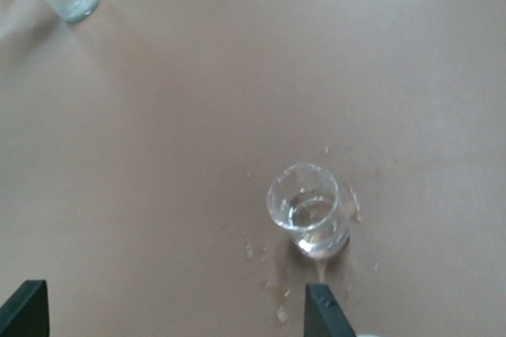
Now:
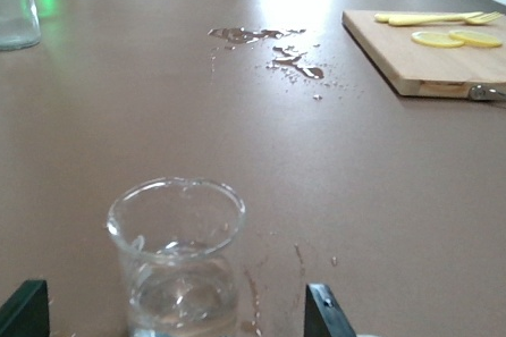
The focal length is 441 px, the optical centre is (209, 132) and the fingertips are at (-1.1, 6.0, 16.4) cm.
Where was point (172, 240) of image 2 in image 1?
[301, 189]
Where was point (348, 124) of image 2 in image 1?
[389, 12]
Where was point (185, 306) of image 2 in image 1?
[316, 218]
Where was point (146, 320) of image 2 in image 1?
[302, 238]
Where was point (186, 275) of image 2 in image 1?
[313, 202]
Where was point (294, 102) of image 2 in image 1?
[338, 0]
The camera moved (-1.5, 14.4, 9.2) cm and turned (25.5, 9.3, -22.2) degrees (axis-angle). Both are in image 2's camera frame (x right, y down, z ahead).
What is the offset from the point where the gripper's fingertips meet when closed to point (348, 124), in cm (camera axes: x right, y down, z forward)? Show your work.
Match in image 1: (389, 12)
Lens distortion: small
Corrected for the turn = (389, 12) rotated by (-25.5, -9.3, 22.2) degrees = (305, 269)
Disparity in y = 269 − 124 = 145 px
Pixels from centre = 269 − 132 = 137 px
Depth = (focal length × move down − pixels from centre × move ahead) / disparity = (441 × 14.4 − 137 × 9.2) / 145 = (6350.4 − 1260.4) / 145 = 5090 / 145 = 35.1 cm
Right of the camera ≈ 11.2 cm
Down from the camera ≈ -0.7 cm
From the fingertips = (right, down, depth) − fingertips = (11.2, -0.7, 35.1) − (-1.1, 6.0, 16.4) = (12.3, -6.7, 18.7) cm
Between the fingers? no
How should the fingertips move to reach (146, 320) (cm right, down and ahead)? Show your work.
Match in image 1: (302, 238)
Lens distortion: small
Corrected for the turn = (302, 238) rotated by (-25.5, -9.3, 22.2) degrees = (142, 503)
Disparity in y = 503 − 320 = 183 px
Pixels from centre = 503 − 132 = 371 px
Depth = (focal length × move down − pixels from centre × move ahead) / disparity = (441 × 14.4 − 371 × 9.2) / 183 = (6350.4 − 3413.2) / 183 = 2937.2 / 183 = 16.1 cm
Right of the camera = (x − centre x) × depth / focal length = (146 − 209) × 16.1 / 441 = -2.3 cm
Down from the camera = (y − centre y) × depth / focal length = (320 − 132) × 16.1 / 441 = 6.9 cm
From the fingertips = (right, down, depth) − fingertips = (-2.3, 6.9, 16.1) − (-1.1, 6.0, 16.4) = (-1.2, 0.9, -0.3) cm
Between the fingers? yes
